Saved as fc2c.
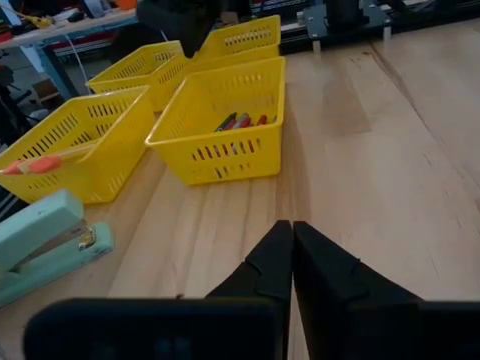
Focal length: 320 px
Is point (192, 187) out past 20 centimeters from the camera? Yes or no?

yes

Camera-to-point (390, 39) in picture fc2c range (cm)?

47.2

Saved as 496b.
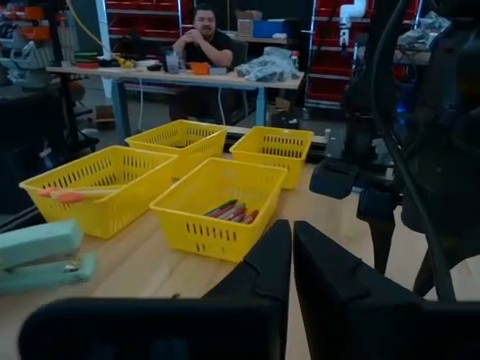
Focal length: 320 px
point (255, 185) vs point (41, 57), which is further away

point (41, 57)

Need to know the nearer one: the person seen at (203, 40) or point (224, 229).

point (224, 229)

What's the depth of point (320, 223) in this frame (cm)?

40.9

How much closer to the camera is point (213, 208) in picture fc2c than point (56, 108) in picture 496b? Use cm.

191.3

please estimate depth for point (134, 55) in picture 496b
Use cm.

275.7

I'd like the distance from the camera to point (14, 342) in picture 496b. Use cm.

25.4

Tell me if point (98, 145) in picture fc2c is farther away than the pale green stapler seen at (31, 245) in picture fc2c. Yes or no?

yes

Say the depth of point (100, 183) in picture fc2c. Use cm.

30.0

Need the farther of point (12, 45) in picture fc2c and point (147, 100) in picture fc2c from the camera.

point (12, 45) in picture fc2c

